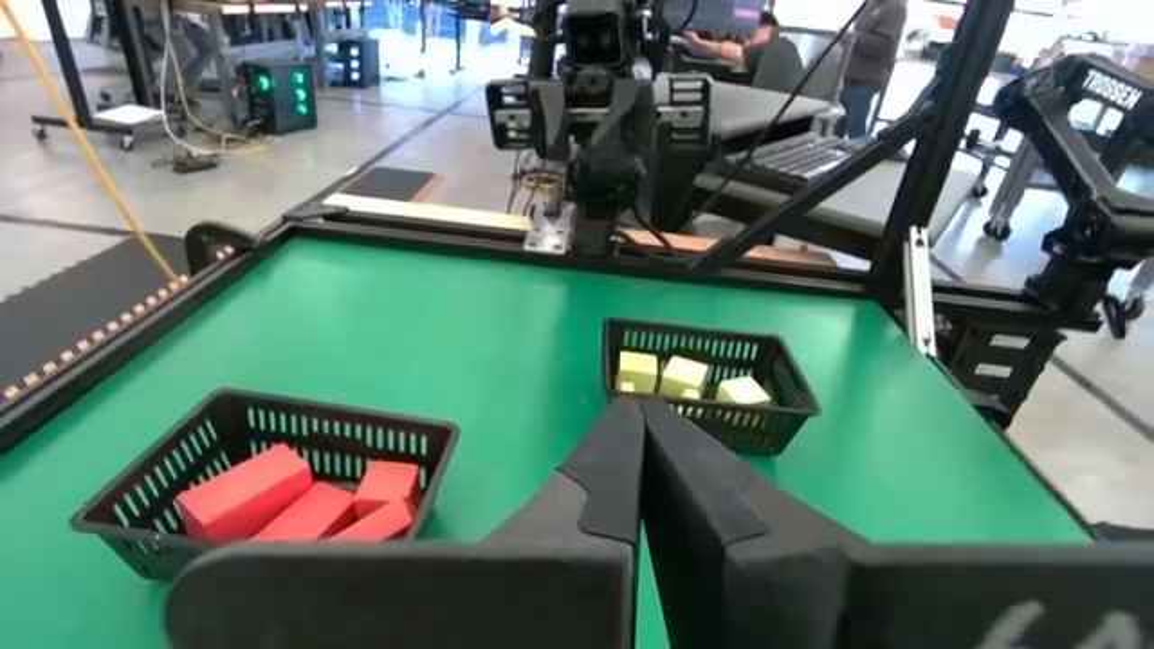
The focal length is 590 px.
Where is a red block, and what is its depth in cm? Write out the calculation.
Pixel: (235, 503)
Edges: (232, 469), (262, 526)
Size in the image = sqrt((262 - 232)^2 + (526 - 469)^2) = 64 px
Actual size: about 3.8 cm
Depth = focal length * actual size / size in the image = 590 * 3.8 / 64 = 35.0 cm
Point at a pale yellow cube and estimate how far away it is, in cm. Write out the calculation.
Pixel: (734, 388)
Edges: (718, 390), (763, 390)
Size in the image = 763 - 718 = 45 px
Actual size: about 3.7 cm
Depth = focal length * actual size / size in the image = 590 * 3.7 / 45 = 48.5 cm
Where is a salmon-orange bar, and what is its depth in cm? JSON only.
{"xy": [390, 480], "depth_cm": 34.6}
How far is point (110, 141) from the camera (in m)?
3.883
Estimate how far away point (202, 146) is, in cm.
394.8
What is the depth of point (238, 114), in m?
4.275
